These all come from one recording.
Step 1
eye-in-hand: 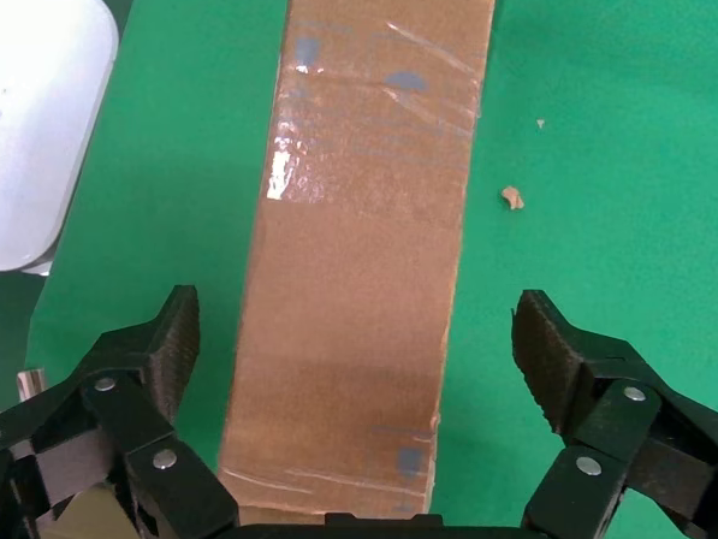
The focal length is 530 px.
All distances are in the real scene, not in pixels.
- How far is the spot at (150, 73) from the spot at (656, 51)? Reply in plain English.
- roughly 0.423 m
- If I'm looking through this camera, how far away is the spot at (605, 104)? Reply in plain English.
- 0.453 m.
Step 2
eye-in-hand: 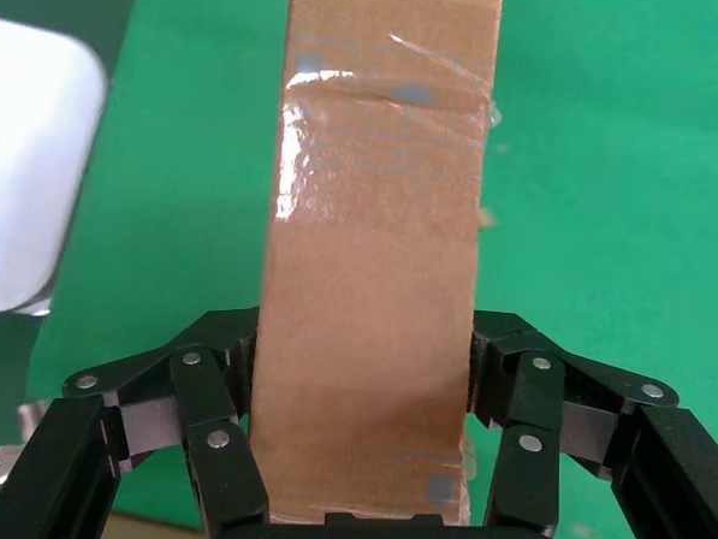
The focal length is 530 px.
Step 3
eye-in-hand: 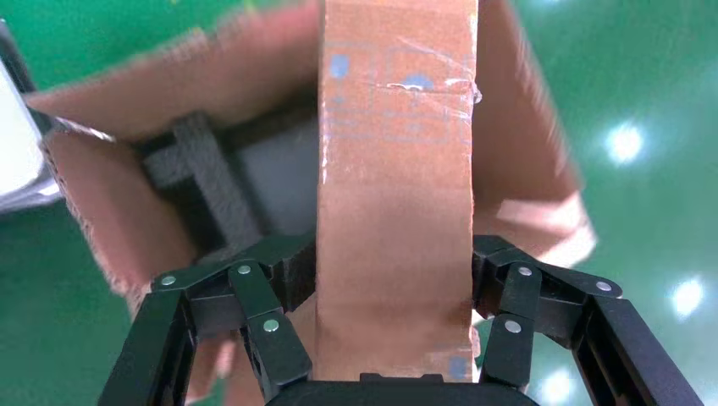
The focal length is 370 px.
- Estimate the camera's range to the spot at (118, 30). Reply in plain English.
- 0.459 m from the camera.
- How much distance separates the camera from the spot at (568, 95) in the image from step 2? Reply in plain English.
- Maybe 0.491 m.
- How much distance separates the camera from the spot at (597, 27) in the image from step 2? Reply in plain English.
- Roughly 0.501 m from the viewpoint.
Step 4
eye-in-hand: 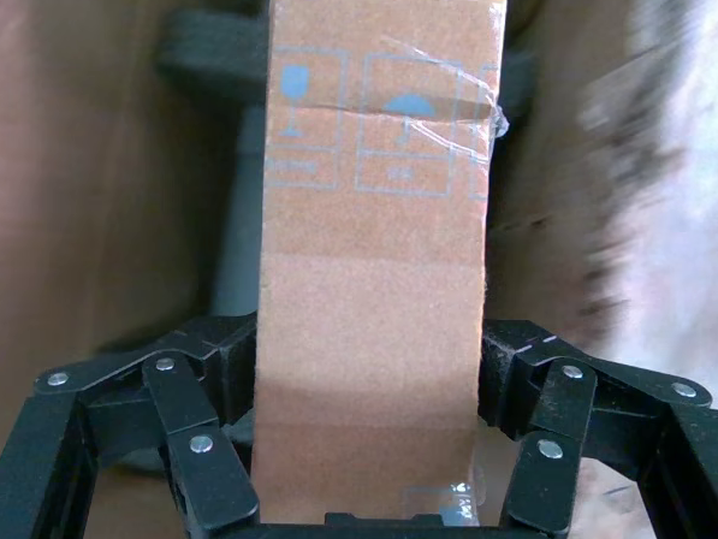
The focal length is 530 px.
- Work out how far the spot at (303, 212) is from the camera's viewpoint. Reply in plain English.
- Close to 0.116 m.
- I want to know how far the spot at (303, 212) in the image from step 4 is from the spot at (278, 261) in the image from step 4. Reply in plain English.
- ~0.012 m
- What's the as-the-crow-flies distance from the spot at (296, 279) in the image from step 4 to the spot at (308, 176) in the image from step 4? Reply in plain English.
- I get 0.023 m.
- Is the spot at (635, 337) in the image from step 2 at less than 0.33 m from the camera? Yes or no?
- no
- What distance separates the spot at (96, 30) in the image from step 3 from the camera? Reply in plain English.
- Roughly 0.456 m from the viewpoint.
